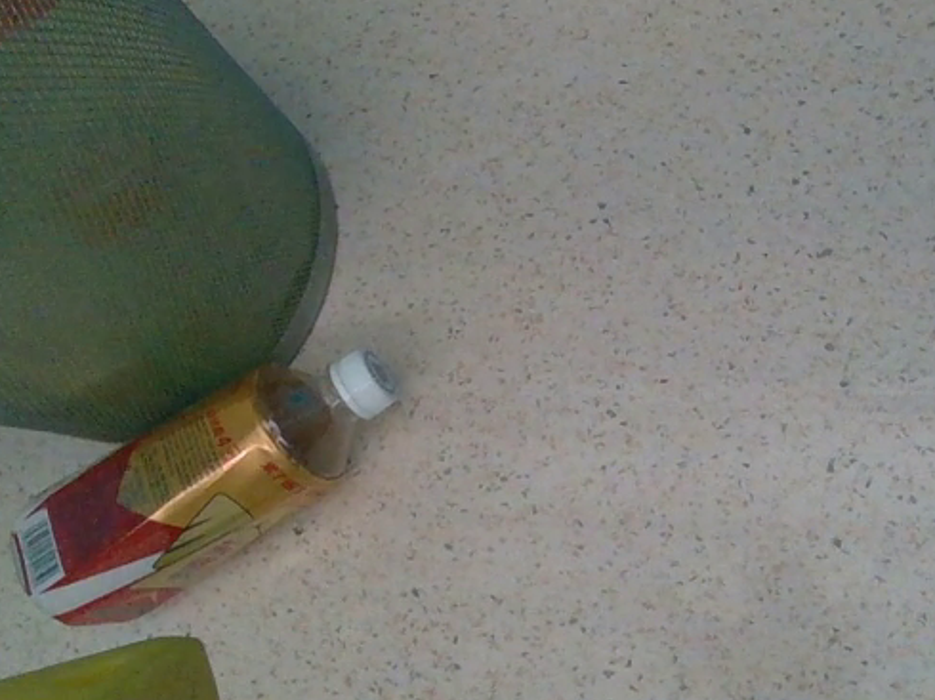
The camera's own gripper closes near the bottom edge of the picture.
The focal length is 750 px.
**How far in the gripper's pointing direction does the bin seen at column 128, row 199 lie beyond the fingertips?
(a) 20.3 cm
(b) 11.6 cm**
a

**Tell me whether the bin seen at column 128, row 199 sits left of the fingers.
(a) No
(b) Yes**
b

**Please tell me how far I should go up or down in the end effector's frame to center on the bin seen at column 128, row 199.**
Up by 1.8 cm.

